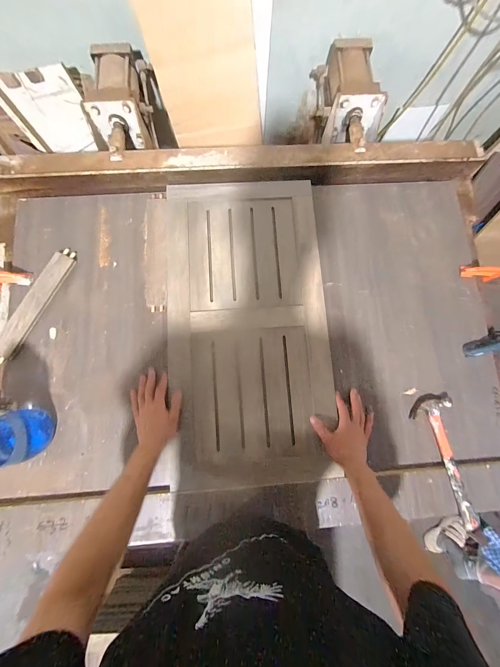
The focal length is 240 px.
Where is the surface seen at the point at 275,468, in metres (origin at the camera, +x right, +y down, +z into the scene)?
(0.057, 0.304, 0.549)

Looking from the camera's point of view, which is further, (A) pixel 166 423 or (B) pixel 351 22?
(B) pixel 351 22

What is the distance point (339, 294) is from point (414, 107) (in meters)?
0.859

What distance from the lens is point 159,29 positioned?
64.6cm

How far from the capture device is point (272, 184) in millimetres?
649

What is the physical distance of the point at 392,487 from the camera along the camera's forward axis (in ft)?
1.738

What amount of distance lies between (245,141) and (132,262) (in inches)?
24.27

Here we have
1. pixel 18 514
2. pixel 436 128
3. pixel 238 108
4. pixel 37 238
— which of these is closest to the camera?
pixel 18 514

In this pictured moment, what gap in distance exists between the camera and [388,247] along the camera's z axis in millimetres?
656

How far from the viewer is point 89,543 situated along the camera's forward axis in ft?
1.155

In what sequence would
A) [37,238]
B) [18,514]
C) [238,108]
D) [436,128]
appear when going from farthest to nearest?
[436,128]
[238,108]
[37,238]
[18,514]

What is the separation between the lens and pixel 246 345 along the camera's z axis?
0.590 metres

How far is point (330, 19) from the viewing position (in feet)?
2.238

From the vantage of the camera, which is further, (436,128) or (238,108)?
(436,128)

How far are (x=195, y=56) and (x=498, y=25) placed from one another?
2.801ft

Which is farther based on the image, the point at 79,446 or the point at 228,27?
the point at 228,27

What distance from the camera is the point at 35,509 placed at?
1.678 ft

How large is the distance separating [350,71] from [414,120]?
0.480m

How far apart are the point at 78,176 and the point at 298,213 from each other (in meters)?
0.593

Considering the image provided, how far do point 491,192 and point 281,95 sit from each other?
3.439 feet

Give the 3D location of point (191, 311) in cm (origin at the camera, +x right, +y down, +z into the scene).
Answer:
(-14.4, -5.5, 60.2)

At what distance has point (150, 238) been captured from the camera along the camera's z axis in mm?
640

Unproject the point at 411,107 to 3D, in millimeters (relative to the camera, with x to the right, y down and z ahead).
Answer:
(592, -831, 893)
